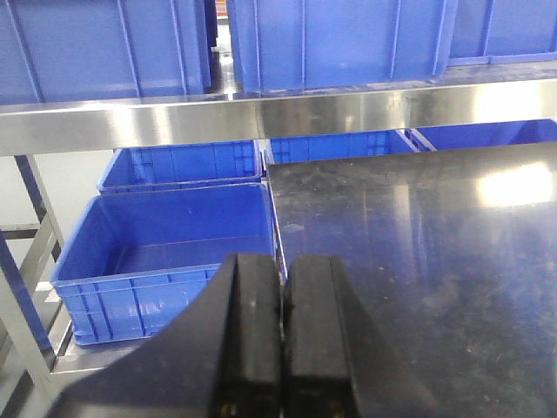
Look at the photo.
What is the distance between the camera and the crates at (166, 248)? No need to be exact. 1077mm.
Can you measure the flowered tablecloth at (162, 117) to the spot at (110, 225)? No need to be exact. Flowered tablecloth not visible.
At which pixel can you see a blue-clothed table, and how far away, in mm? No blue-clothed table in this image.
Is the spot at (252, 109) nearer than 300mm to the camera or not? Nope.
